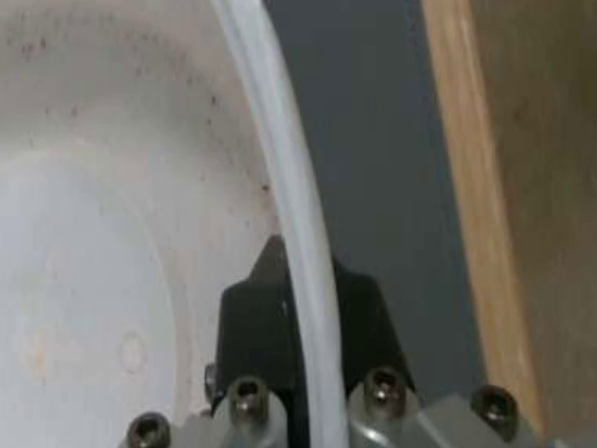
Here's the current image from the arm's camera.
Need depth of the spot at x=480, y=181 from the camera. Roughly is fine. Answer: 18 centimetres.
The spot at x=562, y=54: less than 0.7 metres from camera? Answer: No.
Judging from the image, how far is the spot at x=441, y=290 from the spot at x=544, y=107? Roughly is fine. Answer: 80 centimetres.
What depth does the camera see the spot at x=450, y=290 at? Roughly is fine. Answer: 19 centimetres.
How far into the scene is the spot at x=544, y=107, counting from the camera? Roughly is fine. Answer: 89 centimetres.
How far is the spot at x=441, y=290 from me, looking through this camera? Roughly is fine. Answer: 19 centimetres.
